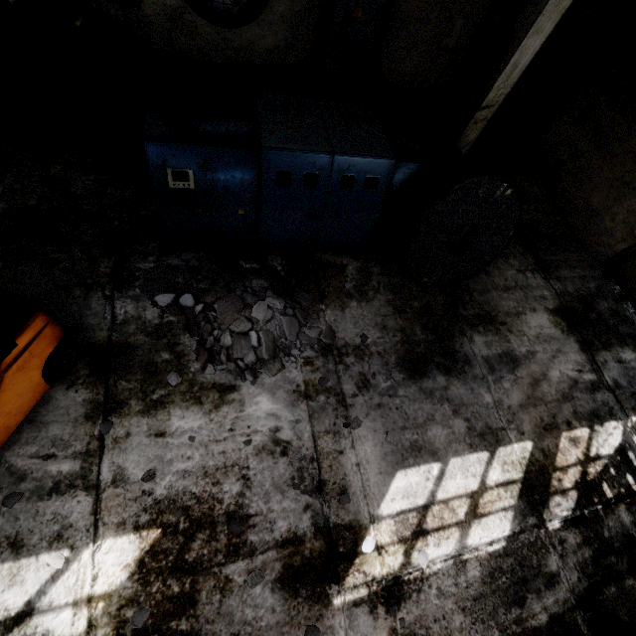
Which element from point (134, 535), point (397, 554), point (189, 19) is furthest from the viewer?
point (189, 19)

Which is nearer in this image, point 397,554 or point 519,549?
point 397,554

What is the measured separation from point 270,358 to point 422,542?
3.32 meters

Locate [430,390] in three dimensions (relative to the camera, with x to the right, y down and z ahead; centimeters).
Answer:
(192, 122, 540)

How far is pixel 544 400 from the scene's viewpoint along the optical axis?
583 cm

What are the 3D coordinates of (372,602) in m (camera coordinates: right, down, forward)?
(0.66, 3.49, 3.90)

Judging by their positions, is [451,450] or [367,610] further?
[451,450]

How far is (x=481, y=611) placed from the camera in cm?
412

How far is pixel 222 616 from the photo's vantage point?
11.6 ft

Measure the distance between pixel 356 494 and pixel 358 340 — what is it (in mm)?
2341

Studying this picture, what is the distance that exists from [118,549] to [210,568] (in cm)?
105

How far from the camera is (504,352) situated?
241 inches

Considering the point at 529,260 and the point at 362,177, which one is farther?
the point at 529,260

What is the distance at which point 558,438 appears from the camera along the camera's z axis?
5547 millimetres

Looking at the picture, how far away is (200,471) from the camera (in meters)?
4.11

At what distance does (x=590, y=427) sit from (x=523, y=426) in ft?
4.83

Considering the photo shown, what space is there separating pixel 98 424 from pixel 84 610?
1.89m

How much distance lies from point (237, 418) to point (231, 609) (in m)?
2.08

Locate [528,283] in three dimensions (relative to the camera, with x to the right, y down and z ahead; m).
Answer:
(4.74, -0.77, 7.17)

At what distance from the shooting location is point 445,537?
4.42 meters

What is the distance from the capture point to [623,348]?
6.94 m

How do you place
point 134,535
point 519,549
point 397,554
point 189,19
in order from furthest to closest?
point 189,19 → point 519,549 → point 397,554 → point 134,535

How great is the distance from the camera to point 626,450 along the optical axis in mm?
5758
